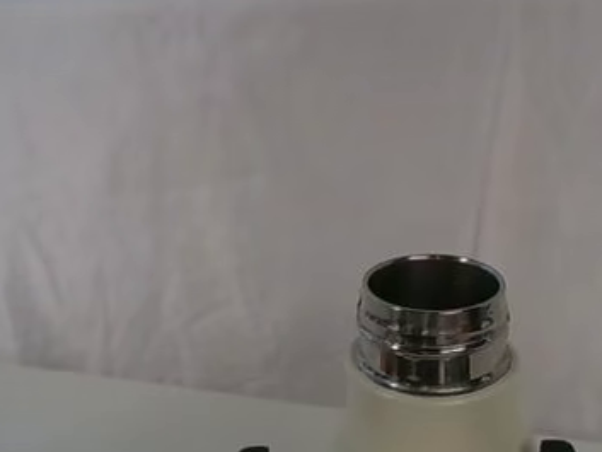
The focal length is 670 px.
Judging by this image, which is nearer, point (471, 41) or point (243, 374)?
point (471, 41)

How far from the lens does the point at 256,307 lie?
58.5 centimetres

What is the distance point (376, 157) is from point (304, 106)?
0.07 meters

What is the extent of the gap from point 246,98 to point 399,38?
12.9 centimetres

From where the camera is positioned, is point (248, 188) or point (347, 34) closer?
point (347, 34)

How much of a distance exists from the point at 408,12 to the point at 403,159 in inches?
4.07

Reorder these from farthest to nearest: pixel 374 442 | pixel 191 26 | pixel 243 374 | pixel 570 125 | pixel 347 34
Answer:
pixel 243 374 → pixel 191 26 → pixel 347 34 → pixel 570 125 → pixel 374 442

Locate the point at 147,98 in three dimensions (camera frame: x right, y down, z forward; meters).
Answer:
(-0.122, -0.103, 0.561)

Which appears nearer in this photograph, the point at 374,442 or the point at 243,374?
the point at 374,442

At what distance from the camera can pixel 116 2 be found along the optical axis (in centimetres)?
54.9

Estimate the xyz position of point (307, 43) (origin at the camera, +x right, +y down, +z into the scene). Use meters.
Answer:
(0.006, -0.133, 0.498)

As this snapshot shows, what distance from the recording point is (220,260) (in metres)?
0.58

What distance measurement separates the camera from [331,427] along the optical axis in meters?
0.49

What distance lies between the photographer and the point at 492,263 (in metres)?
0.49

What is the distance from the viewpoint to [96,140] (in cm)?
59.2

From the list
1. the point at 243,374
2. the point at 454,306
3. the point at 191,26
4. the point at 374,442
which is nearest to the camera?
the point at 374,442

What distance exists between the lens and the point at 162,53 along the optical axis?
0.54m

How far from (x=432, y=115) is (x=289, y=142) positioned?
11.5 centimetres

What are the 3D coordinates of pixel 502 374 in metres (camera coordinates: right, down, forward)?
(0.051, 0.038, 0.166)

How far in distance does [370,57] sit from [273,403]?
0.27 meters

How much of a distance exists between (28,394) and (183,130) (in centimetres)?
24.7

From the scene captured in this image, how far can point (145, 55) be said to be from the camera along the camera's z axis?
1.805ft

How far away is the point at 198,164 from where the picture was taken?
22.12 inches
